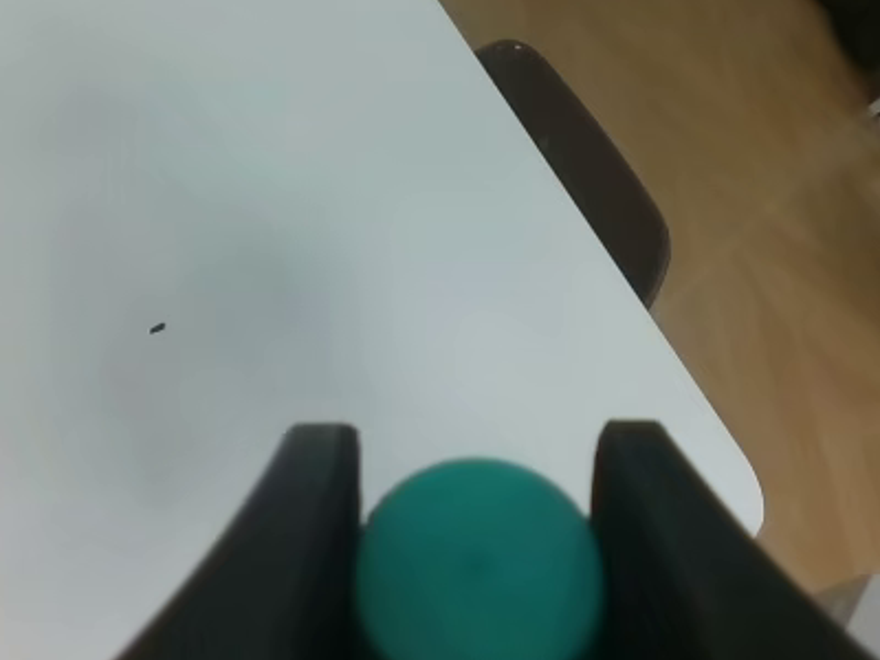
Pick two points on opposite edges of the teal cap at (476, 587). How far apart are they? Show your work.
Physical size ≈ 1.9 cm
Edge pixels: (355, 587), (601, 587)
Size in the image = 601 - 355 = 246 px
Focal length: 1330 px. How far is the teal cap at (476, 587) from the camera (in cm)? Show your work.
Depth = focal length · physical size / size in the image = 1330 · 1.9 / 246 = 10.3 cm
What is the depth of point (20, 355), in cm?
43.6
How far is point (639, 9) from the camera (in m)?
2.778
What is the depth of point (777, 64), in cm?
316.3
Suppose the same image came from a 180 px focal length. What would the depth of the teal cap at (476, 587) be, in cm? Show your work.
Depth = focal length · physical size / size in the image = 180 · 1.9 / 246 = 1.4 cm
